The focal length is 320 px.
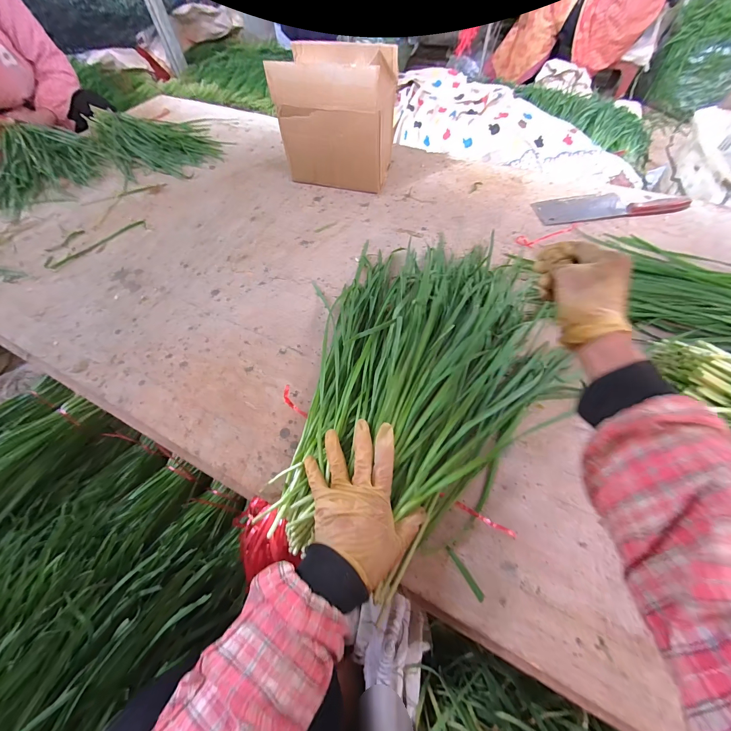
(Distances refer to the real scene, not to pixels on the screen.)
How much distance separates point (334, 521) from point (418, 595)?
125mm

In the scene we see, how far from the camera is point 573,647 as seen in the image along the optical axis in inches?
12.47

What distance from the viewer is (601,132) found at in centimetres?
117.5

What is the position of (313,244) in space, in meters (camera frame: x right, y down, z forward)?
(-0.107, -0.252, 0.668)

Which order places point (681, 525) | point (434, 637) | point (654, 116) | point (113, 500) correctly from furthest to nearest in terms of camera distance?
1. point (654, 116)
2. point (113, 500)
3. point (434, 637)
4. point (681, 525)

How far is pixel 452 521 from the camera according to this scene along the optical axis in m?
0.382

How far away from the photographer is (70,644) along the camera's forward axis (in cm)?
43.7

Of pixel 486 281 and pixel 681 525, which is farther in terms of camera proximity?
pixel 486 281

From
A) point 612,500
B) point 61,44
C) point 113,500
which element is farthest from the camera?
point 61,44

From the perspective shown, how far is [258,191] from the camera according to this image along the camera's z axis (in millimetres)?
792

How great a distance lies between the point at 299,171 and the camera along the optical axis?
771 mm

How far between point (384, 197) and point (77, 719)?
3.230 feet

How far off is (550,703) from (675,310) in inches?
21.90

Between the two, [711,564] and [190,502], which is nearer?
[711,564]

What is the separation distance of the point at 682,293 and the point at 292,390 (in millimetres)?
616

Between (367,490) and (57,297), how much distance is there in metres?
0.701

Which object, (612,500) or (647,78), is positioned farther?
(647,78)

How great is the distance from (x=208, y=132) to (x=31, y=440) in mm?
924

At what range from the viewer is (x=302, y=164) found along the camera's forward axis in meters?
0.754

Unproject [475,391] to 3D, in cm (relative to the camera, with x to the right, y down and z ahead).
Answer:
(14.8, 3.5, 43.1)

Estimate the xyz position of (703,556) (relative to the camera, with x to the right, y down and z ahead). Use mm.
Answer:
(212, 120, 202)

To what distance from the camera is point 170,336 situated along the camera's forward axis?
0.544 meters

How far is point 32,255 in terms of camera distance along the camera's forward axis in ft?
2.236
